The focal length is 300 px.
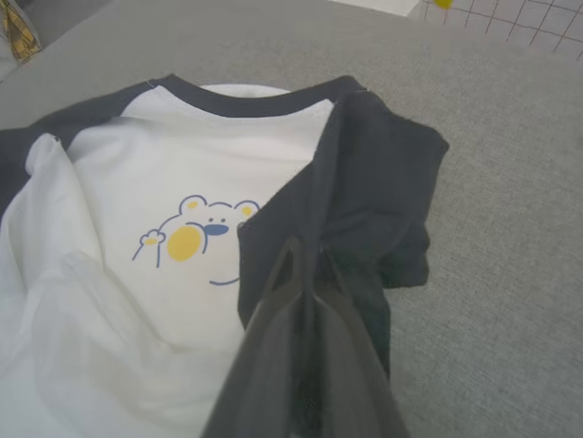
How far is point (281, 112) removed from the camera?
20.4cm

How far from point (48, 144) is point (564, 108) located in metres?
0.360

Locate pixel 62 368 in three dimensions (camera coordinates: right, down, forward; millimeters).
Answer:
(-113, 74, 145)

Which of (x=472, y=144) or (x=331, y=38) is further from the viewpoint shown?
(x=331, y=38)

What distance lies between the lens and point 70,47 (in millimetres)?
351

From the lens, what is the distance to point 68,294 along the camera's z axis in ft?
0.551

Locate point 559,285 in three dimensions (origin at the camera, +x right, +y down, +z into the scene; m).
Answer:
(0.138, 0.034, 0.148)

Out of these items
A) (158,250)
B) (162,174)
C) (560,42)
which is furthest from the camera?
(560,42)

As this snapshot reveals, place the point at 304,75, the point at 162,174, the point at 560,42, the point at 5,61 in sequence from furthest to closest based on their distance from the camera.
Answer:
1. the point at 5,61
2. the point at 560,42
3. the point at 304,75
4. the point at 162,174

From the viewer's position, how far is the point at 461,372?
139 millimetres

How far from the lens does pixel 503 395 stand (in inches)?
5.21

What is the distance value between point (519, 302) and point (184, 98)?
0.756 ft

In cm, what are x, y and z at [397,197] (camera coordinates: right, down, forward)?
(5.7, -1.2, 15.9)

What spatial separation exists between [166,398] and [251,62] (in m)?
0.258

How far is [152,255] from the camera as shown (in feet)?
0.619

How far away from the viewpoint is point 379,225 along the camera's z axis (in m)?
0.149

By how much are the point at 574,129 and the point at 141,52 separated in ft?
1.250

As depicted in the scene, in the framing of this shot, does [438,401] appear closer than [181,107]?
Yes

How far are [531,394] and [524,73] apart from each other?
22.5cm

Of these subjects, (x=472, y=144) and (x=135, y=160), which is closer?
(x=472, y=144)

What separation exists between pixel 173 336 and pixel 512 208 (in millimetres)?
206

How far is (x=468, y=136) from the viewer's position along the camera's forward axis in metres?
0.198

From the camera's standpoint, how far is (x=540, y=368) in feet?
0.441
